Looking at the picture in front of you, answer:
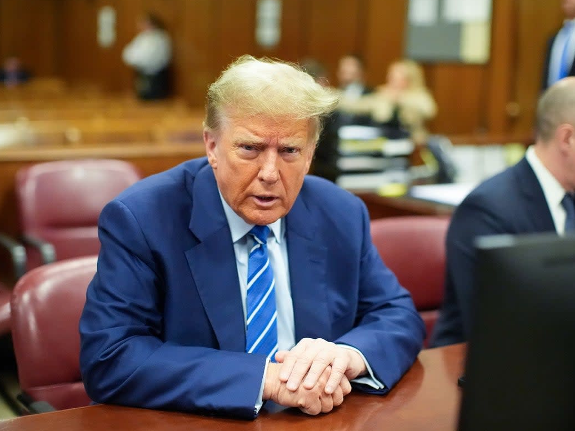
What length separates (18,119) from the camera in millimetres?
7759

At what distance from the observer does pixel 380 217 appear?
12.9 feet

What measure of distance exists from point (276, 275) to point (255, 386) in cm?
38

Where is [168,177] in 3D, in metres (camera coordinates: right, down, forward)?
(-0.28, -0.09, 1.78)

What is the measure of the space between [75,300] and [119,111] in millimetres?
6837

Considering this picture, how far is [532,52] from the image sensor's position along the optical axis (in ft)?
25.1

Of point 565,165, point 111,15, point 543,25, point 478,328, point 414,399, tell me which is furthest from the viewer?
point 111,15

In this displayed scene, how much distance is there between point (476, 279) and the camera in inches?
31.9

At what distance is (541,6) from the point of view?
24.3ft

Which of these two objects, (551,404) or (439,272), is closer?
(551,404)

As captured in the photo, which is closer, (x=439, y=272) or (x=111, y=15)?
(x=439, y=272)

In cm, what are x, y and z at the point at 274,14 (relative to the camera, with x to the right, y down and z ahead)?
(-19, -284, 1079)

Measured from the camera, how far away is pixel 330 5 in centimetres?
994

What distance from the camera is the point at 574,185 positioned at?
2.26 m

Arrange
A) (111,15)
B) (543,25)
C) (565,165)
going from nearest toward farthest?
1. (565,165)
2. (543,25)
3. (111,15)

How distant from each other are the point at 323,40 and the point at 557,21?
3.58 metres

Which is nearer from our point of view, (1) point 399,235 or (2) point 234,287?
(2) point 234,287

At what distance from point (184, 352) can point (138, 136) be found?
15.6 ft

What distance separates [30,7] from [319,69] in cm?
1399

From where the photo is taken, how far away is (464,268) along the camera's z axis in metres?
2.17

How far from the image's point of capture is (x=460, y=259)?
2190mm

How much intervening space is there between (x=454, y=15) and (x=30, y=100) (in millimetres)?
6045

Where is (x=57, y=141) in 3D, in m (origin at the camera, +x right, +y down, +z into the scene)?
(-1.77, -0.57, 5.88)
